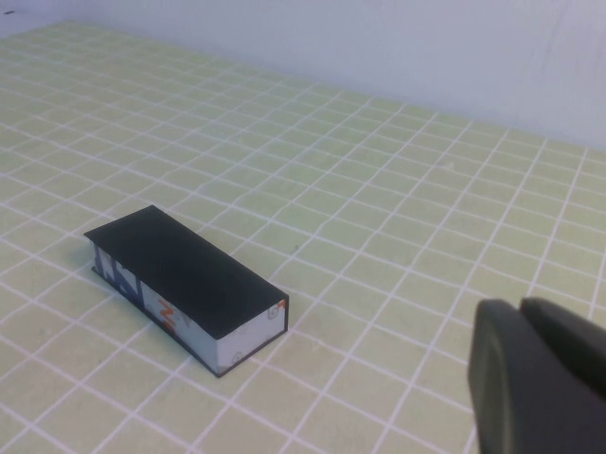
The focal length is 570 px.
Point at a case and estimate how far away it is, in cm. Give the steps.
Location: (175, 270)
Edges: (153, 319), (216, 246)
Span in the image = sqrt((216 - 153)^2 + (319 - 246)^2) = 96 px
Physical span: about 7.6 cm
Distance from the camera = focal length * physical span / span in the image = 570 * 7.6 / 96 = 45.1 cm
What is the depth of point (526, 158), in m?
0.721
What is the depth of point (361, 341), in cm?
44.6
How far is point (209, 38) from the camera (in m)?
0.982
